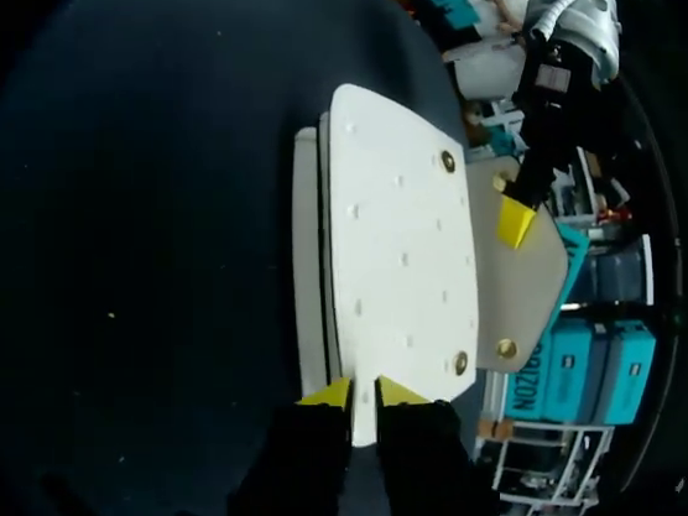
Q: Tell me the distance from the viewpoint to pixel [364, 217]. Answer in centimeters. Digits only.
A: 12.7
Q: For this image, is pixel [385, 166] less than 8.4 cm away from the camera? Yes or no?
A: no
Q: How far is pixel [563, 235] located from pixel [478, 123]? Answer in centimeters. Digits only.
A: 174.1
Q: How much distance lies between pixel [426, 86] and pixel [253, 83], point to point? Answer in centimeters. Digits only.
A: 35.3
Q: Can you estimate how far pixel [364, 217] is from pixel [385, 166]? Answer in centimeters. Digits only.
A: 3.6
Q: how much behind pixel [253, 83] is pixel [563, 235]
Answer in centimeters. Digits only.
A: 45.2
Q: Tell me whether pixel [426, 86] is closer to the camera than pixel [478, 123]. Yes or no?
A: yes
